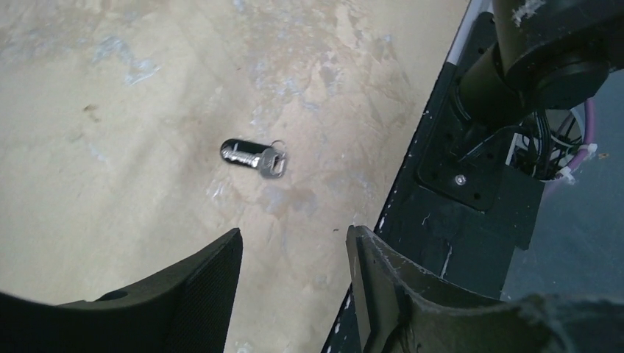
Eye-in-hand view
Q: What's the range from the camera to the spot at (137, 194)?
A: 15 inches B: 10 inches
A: B
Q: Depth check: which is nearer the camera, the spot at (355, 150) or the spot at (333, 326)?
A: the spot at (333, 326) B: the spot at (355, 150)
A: A
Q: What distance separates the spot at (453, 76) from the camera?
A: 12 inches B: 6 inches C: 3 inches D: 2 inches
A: A
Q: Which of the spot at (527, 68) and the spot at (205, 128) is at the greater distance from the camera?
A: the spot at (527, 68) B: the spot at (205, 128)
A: B
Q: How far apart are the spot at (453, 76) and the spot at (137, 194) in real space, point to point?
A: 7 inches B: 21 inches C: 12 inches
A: C
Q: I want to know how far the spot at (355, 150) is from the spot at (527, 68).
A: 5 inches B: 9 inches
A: A
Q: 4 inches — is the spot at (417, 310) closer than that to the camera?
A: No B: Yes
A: B
